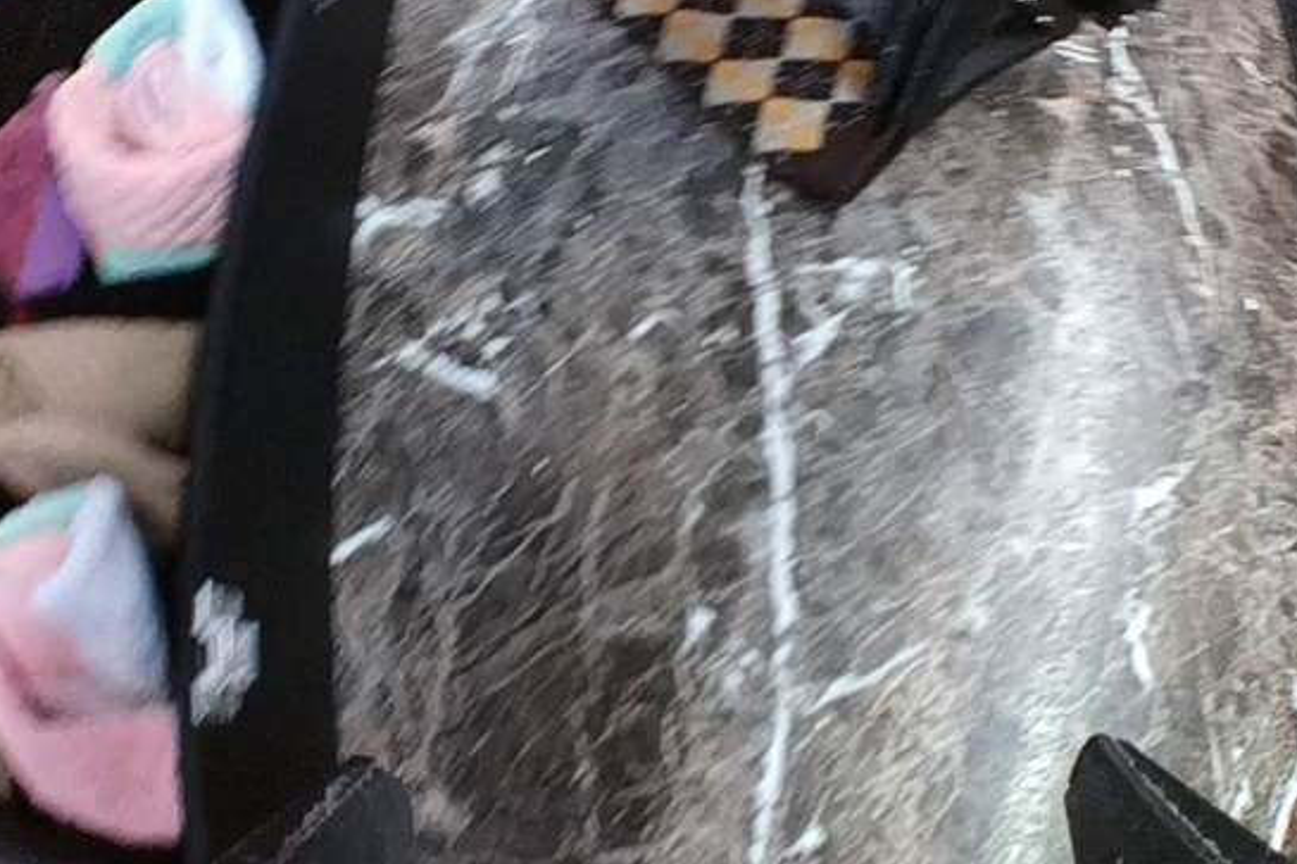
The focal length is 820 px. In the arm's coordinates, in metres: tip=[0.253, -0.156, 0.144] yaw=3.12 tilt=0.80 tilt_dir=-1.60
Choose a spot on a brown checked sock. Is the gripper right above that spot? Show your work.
Brown checked sock: at (777, 63)
Where the gripper would land: (739, 741)
Error right in the picture ≈ 0.020 m
Error up in the picture ≈ 0.236 m
Picture right, in the arm's axes = (cos(yaw), sin(yaw)) = (cos(3.12), sin(3.12)) = (-1.000, 0.022)
Picture up, in the arm's axes = (-sin(yaw), cos(yaw)) = (-0.022, -1.000)
Move = error right × picture right + error up × picture up = 0.020 × (-1.000, 0.022) + 0.236 × (-0.022, -1.000) = (-0.025, -0.236) m
Goal = tip + move = (0.253, -0.156) + (-0.025, -0.236) = (0.228, -0.392) m
Length of the move = √((-0.025)² + (-0.236)²) = 0.237 m
Lined up (within 0.02 m)? 0.237 ≥ 0.02, so no
